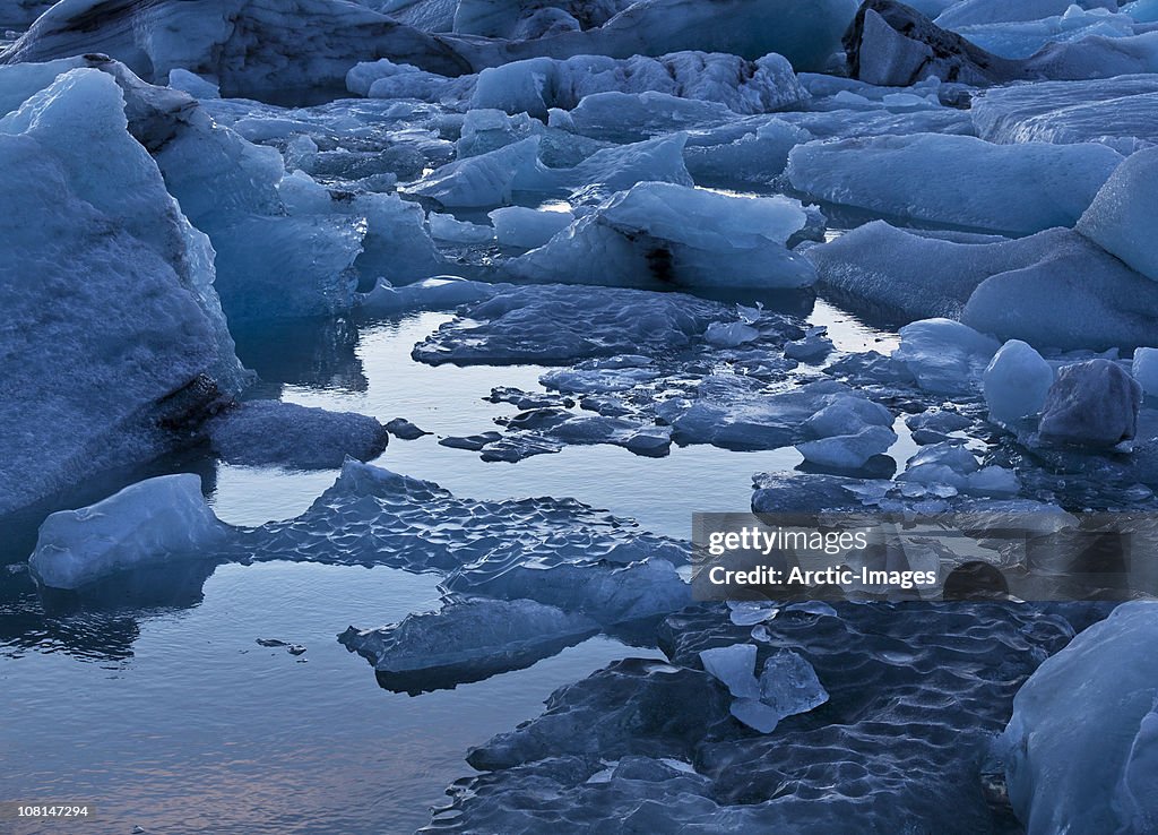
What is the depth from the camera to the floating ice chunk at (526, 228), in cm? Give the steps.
Edges: (488, 214), (571, 223)
Physical span across the line of sight ≈ 36.5 cm
Span in the image = √((571 − 488)² + (223 − 214)²) = 83 px
Focal length ≈ 1360 px
Depth = focal length × physical span ÷ span in the image = 1360 × 36.5 ÷ 83 = 598.1 cm
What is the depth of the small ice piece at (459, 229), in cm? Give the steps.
Edges: (427, 226), (494, 235)
Physical span across the line of sight ≈ 30.6 cm
Span in the image = √((494 − 427)² + (235 − 226)²) = 68 px
Depth = focal length × physical span ÷ span in the image = 1360 × 30.6 ÷ 68 = 612.0 cm
